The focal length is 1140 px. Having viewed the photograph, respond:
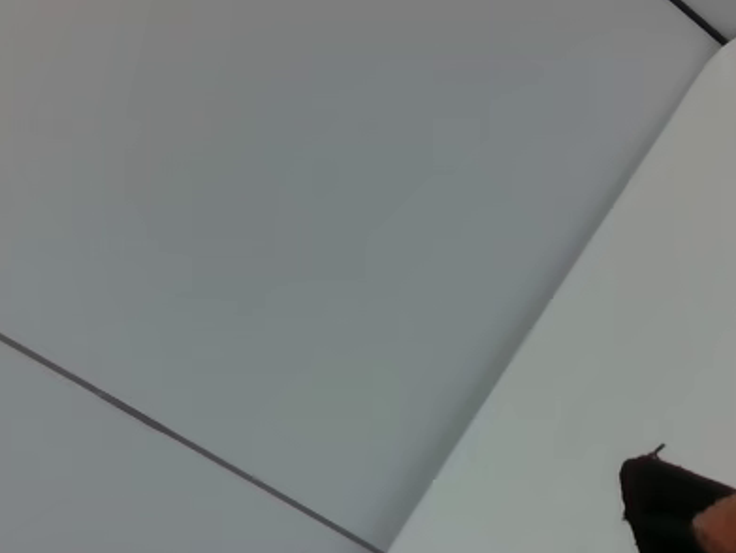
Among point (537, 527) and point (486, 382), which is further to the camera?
point (486, 382)

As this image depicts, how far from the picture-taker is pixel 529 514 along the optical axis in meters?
0.635

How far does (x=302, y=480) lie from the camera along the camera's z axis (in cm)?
71.4

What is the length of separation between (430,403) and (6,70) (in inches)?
12.88

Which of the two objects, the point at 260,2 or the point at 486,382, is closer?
the point at 260,2

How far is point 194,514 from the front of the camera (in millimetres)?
694

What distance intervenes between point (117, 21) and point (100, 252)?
0.129 m

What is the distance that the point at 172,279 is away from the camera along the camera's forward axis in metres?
0.665

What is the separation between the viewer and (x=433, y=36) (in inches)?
27.36

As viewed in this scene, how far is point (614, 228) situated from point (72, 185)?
340 mm

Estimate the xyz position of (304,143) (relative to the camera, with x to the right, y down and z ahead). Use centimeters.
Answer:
(-3.8, -7.9, 67.9)

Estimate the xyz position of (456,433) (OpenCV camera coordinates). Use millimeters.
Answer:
(58, 103, 746)

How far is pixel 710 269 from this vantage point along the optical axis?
0.630 m

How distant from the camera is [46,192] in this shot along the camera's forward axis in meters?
0.633

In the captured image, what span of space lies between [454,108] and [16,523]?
0.362 m

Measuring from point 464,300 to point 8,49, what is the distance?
1.023 ft

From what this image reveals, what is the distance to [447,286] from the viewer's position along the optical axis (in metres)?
0.727

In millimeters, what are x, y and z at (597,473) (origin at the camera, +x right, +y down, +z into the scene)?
(122, 105, 606)

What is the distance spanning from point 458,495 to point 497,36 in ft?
0.932

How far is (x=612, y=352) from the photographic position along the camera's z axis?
66.0 cm

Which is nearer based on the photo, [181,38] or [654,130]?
[181,38]
